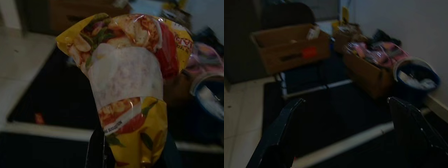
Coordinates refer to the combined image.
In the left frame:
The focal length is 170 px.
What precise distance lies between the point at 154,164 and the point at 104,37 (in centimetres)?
5.6

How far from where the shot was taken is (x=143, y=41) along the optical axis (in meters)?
0.071

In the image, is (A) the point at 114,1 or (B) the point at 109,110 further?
(A) the point at 114,1

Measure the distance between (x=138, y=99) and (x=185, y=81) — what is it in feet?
3.231

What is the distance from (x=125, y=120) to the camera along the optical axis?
0.061m

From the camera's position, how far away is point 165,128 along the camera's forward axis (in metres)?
0.064

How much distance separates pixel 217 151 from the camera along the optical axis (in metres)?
0.950

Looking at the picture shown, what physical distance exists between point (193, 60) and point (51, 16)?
0.848m

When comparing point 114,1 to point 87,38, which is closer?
point 87,38

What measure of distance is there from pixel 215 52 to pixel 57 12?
3.105 ft

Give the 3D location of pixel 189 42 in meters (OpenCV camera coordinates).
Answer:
(0.042, -0.022, 0.091)

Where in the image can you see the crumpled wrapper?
[129, 86]

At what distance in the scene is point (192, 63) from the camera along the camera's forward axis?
1.005 meters

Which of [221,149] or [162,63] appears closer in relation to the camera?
[162,63]

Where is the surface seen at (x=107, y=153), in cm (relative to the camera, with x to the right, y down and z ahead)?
(-0.2, 2.9, 7.1)

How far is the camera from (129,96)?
0.204ft

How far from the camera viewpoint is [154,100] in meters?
0.063

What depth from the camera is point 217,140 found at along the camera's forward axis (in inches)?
39.13
